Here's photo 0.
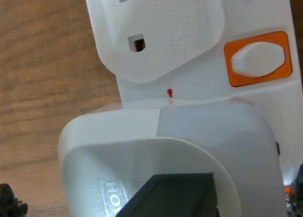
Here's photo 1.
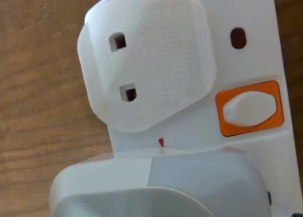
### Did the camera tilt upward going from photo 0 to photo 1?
Yes.

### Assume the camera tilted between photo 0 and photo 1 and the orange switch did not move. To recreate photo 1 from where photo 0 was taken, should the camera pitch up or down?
Up.

